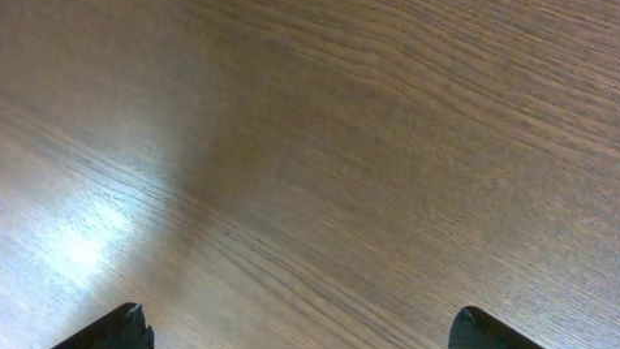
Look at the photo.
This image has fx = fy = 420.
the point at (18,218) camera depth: 40.8 centimetres
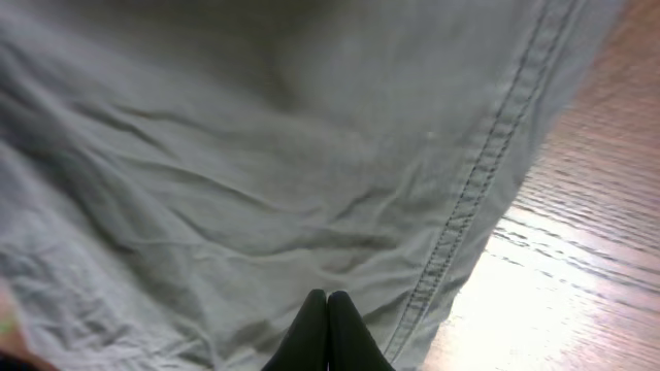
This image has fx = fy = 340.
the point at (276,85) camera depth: 14.2 centimetres
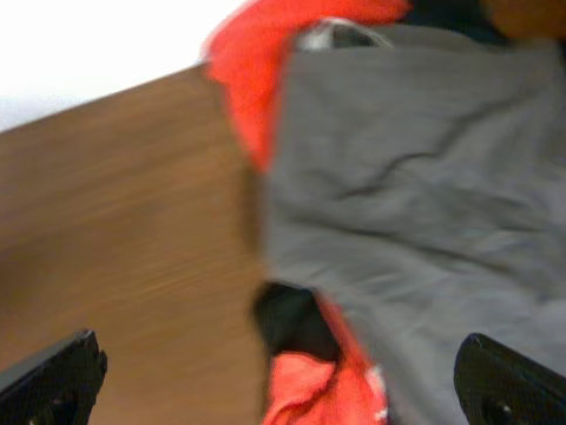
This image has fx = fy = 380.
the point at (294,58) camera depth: 37.1 centimetres
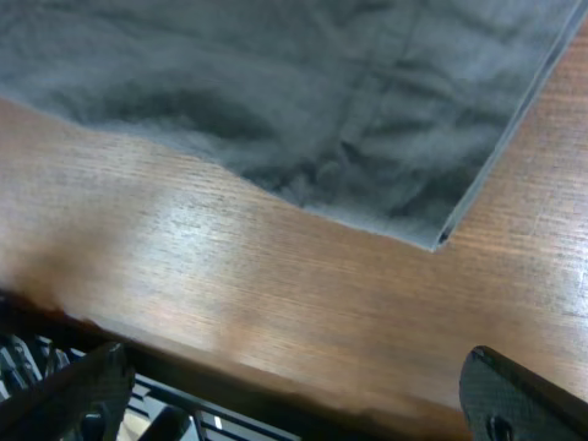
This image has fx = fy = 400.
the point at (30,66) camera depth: 21.3 centimetres
